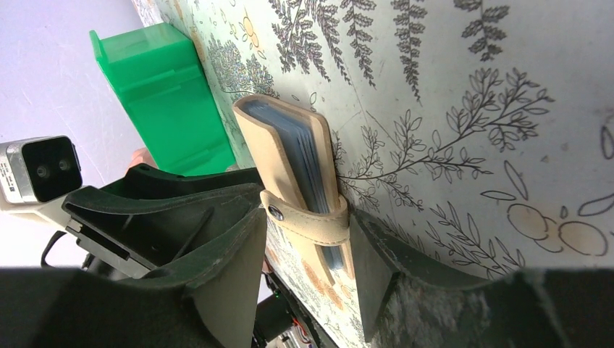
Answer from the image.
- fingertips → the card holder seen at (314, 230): 0.3 inches
